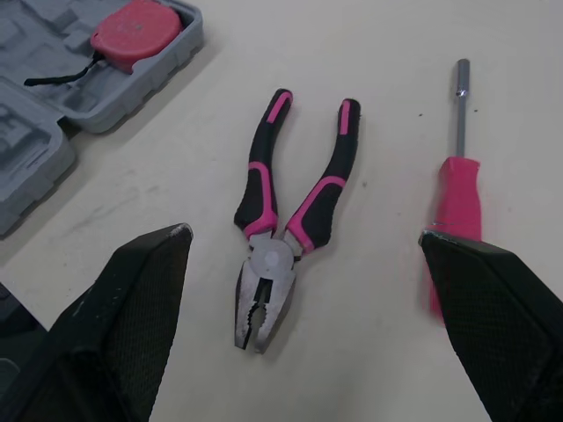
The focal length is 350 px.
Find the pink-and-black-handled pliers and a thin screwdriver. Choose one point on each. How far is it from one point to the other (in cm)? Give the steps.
Pink-and-black-handled pliers: pixel (266, 279), depth ≈ 16.6 cm
Thin screwdriver: pixel (458, 215), depth ≈ 16.6 cm
Difference across the image ≈ 9.8 cm
Depth difference = 16.6 − 16.6 = 0.0 cm
Distance = √(difference across the image² + depth difference²) = √(9.8² + 0.0²) = 9.8 cm
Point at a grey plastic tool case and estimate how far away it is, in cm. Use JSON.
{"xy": [46, 34], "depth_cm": 25.6}
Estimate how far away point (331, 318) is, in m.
0.170
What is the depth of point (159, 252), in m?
0.077
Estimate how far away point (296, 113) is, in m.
0.220
